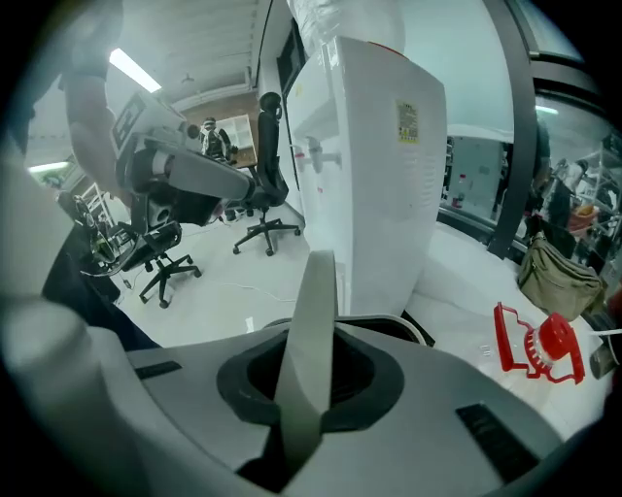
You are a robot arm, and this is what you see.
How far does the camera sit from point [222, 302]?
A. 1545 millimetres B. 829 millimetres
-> B
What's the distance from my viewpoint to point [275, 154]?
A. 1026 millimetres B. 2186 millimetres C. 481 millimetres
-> A
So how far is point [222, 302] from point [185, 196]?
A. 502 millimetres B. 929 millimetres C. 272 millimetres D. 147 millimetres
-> B
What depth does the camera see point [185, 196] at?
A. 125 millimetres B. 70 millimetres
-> A
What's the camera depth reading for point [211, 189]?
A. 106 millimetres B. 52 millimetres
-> A
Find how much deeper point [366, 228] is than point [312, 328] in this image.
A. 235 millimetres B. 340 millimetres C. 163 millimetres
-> C
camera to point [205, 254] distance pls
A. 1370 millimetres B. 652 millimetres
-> A
